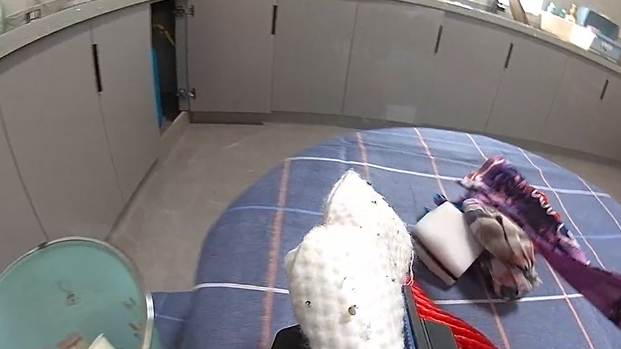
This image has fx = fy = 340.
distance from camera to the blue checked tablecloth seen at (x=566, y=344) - 240 millimeters
